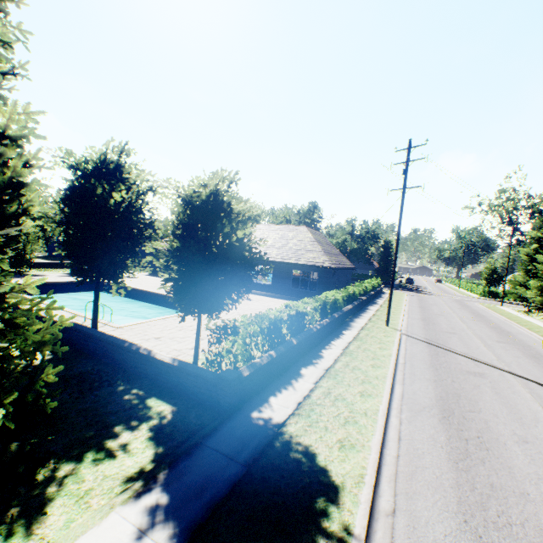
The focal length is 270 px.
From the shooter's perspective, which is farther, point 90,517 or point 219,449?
point 219,449

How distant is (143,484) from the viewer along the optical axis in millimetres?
4461

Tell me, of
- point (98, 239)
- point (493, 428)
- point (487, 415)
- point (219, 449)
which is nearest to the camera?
point (219, 449)

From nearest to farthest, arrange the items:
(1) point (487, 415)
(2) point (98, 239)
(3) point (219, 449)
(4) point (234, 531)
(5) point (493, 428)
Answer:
(4) point (234, 531) < (3) point (219, 449) < (5) point (493, 428) < (1) point (487, 415) < (2) point (98, 239)

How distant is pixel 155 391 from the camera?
7.48 meters

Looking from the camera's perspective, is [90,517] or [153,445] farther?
[153,445]

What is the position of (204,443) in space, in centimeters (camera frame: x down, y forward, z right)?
(351, 554, -138)

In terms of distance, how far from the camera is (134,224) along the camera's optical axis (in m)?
10.1

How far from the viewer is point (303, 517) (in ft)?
13.7

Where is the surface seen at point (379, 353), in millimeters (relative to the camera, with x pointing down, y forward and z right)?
(3696, 12258, 4884)

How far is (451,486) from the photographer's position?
17.0 feet

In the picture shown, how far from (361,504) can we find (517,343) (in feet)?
62.2

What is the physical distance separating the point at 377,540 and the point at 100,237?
11.1 metres

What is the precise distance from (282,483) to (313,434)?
5.17 ft

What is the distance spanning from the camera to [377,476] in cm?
527

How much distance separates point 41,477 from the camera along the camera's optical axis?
4523mm

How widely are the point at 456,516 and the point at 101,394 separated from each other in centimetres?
803

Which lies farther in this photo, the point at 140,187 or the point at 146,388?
the point at 140,187

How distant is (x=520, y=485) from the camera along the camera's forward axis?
5.36 m

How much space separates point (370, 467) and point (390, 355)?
7669 millimetres

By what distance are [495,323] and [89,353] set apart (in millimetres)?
29418

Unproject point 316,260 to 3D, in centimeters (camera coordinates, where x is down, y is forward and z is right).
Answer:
(-113, 2681, 440)

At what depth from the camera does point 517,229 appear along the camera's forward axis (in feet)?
165
